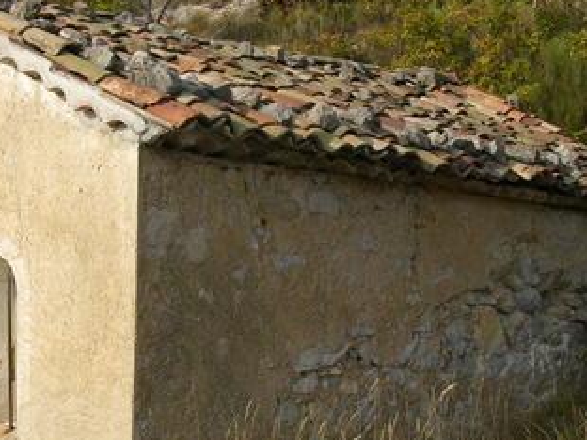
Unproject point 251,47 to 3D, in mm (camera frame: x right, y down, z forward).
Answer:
(-409, -1651, 9622)

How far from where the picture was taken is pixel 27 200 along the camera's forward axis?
233 inches

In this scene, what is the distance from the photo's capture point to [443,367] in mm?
7653

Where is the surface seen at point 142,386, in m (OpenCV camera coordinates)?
(-0.82, 0.90, 5.44)

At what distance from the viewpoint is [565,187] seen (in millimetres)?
8434

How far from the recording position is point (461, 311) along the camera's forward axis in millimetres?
7874

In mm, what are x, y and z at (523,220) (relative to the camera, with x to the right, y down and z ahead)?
(1901, 5, 8563)

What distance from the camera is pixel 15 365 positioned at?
593 cm

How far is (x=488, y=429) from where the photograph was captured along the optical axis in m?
8.04

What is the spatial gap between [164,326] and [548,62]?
40.3 ft

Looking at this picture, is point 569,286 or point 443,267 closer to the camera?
point 443,267

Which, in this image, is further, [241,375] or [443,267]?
[443,267]

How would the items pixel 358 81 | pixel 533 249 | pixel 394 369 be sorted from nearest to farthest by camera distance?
pixel 394 369, pixel 533 249, pixel 358 81

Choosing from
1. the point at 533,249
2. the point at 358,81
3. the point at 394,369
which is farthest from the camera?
the point at 358,81

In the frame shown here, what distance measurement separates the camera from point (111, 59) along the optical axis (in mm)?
6086

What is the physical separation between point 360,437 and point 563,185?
9.81 feet

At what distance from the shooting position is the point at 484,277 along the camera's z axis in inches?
319

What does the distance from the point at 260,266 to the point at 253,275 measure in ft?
0.29

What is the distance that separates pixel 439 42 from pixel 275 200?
29.0 ft

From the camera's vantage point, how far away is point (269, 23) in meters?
22.1

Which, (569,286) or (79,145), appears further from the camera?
(569,286)

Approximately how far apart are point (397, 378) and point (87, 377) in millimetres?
2532

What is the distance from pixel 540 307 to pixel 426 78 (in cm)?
361
